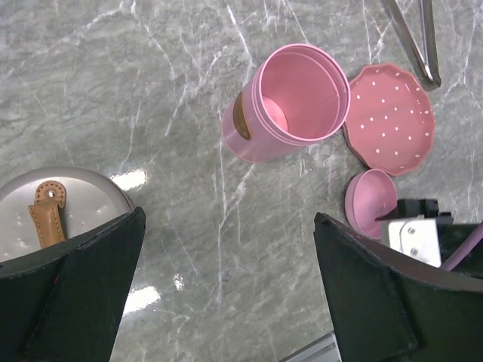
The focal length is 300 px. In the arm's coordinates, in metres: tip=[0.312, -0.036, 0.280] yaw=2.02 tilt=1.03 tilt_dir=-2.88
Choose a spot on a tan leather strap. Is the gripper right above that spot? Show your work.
Tan leather strap: at (50, 194)
Going straight down, the gripper lands at: (177, 216)
Offset right in the image ≈ -0.109 m
Offset up in the image ≈ 0.015 m
Image right, in the arm's axes = (cos(yaw), sin(yaw)) = (cos(2.02), sin(2.02)) = (-0.434, 0.901)
Image up, in the arm's axes = (-sin(yaw), cos(yaw)) = (-0.901, -0.434)
Move = offset right × image right + offset up × image up = -0.109 × (-0.434, 0.901) + 0.015 × (-0.901, -0.434) = (0.034, -0.105) m
Target = tip + move = (0.312, -0.036) + (0.034, -0.105) = (0.346, -0.141) m
Length of the move = √(0.034² + (-0.105)²) = 0.110 m
Lined up (within 0.02 m)? 0.110 ≥ 0.02, so no
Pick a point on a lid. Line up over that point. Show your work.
Lid: at (96, 201)
Going straight down, the gripper lands at: (177, 216)
Offset right in the image ≈ -0.078 m
Offset up in the image ≈ 0.010 m
Image right, in the arm's axes = (cos(yaw), sin(yaw)) = (cos(2.02), sin(2.02)) = (-0.434, 0.901)
Image up, in the arm's axes = (-sin(yaw), cos(yaw)) = (-0.901, -0.434)
Move = offset right × image right + offset up × image up = -0.078 × (-0.434, 0.901) + 0.010 × (-0.901, -0.434) = (0.025, -0.075) m
Target = tip + move = (0.312, -0.036) + (0.025, -0.075) = (0.337, -0.111) m
Length of the move = √(0.025² + (-0.075)²) = 0.079 m
Already lined up (within 0.02 m)? 0.079 ≥ 0.02, so no
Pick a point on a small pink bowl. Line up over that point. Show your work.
Small pink bowl: at (371, 194)
Going straight down, the gripper lands at: (177, 216)
Offset right in the image ≈ 0.321 m
Offset up in the image ≈ 0.043 m
Image right, in the arm's axes = (cos(yaw), sin(yaw)) = (cos(2.02), sin(2.02)) = (-0.434, 0.901)
Image up, in the arm's axes = (-sin(yaw), cos(yaw)) = (-0.901, -0.434)
Move = offset right × image right + offset up × image up = 0.321 × (-0.434, 0.901) + 0.043 × (-0.901, -0.434) = (-0.178, 0.271) m
Target = tip + move = (0.312, -0.036) + (-0.178, 0.271) = (0.134, 0.235) m
Length of the move = √((-0.178)² + 0.271²) = 0.324 m
Already lined up (within 0.02 m)? 0.324 ≥ 0.02, so no
